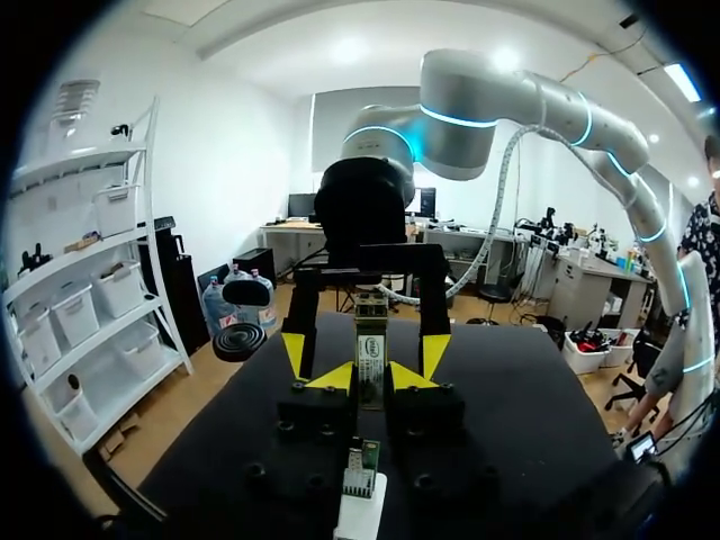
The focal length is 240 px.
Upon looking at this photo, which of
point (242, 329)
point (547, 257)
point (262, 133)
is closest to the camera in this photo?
point (242, 329)

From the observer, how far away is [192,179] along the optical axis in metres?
1.551

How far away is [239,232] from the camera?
7.407 feet

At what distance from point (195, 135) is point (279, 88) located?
1.509m

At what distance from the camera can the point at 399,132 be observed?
0.858ft

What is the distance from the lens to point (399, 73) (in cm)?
208.2

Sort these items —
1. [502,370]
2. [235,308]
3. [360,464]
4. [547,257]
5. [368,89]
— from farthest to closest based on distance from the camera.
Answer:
[368,89] → [547,257] → [235,308] → [502,370] → [360,464]

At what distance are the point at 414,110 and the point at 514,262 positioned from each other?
2.436 metres

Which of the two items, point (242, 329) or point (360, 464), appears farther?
point (242, 329)

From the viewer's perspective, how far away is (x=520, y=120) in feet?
0.652

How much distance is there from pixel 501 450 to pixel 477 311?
2235mm

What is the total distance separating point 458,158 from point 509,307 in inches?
99.41

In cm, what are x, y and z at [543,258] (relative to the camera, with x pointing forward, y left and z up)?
(202.8, -184.8, 18.0)

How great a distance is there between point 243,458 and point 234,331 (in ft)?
3.605

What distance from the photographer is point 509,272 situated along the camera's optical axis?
2.313 m

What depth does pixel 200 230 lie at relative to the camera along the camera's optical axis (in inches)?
68.94

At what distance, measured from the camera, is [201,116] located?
1.404 m

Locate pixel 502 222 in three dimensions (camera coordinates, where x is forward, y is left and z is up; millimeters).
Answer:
(2566, -1635, 657)

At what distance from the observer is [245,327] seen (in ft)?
3.850

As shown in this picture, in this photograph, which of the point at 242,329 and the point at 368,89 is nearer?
the point at 242,329

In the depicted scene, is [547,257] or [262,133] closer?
[547,257]

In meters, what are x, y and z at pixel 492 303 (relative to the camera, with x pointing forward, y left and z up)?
(1.699, -0.966, -0.224)

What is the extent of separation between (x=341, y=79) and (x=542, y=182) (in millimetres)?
2884
